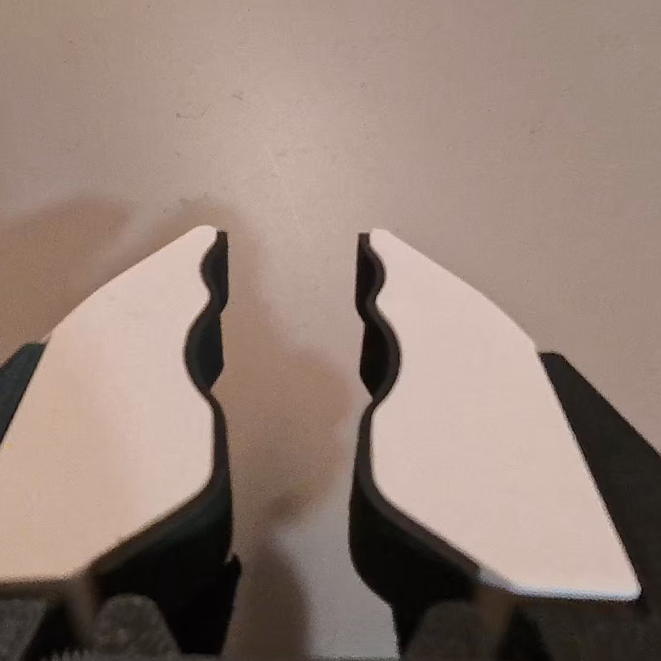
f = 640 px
Input: Tell me if the spot at pixel 621,339 is nearer to the camera than 10 cm. (Y/N)
Output: N
Input: Tell me if the spot at pixel 442,255 is beyond 12 cm from the camera. (Y/N)
Output: Y
Input: Roughly how far is the spot at pixel 621,339 from the spot at pixel 576,118 in the actual scene (cm)?
Output: 8.4 cm
Input: Depth difference? the spot at pixel 576,118 vs. the spot at pixel 658,350. (in cm)
Output: 3.8 cm
Input: What is the distance between the spot at pixel 641,364 and the spot at pixel 75,565, measured point to point (cm)?
Output: 15.9 cm
Input: Depth estimate for the spot at pixel 434,318, please. (in cm)
Output: 10.3 cm
Input: What's the range from the camera to the spot at pixel 75,565 (cm)?
Output: 6.6 cm
Input: Work out how far the spot at pixel 641,364 is from the camera's viewpoint. (in cm)
Output: 18.0 cm
